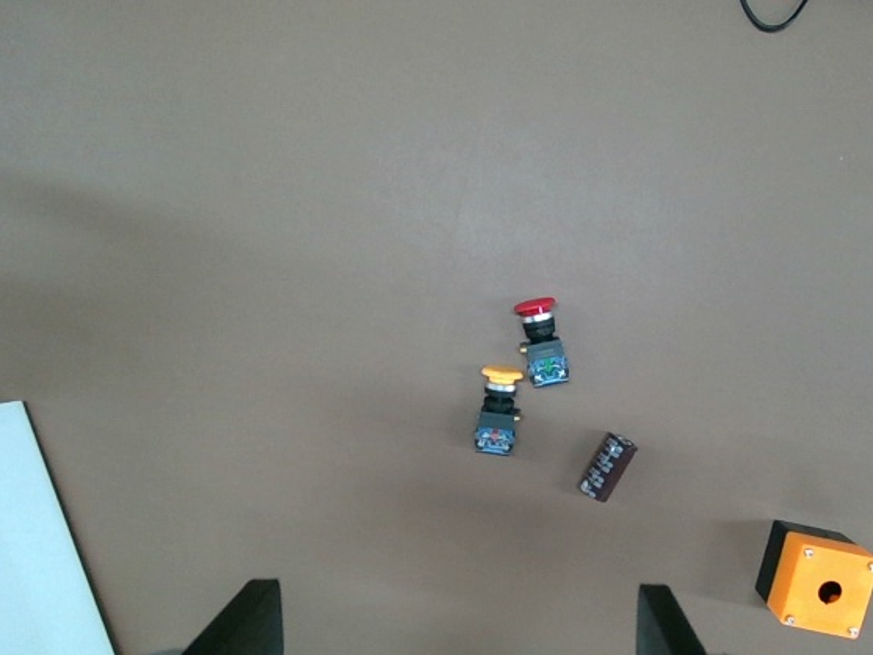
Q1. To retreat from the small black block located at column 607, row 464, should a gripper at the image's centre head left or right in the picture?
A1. left

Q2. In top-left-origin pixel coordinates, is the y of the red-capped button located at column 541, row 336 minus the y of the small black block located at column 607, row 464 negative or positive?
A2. negative

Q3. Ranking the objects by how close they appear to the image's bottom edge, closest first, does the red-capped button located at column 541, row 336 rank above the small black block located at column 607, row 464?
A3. no

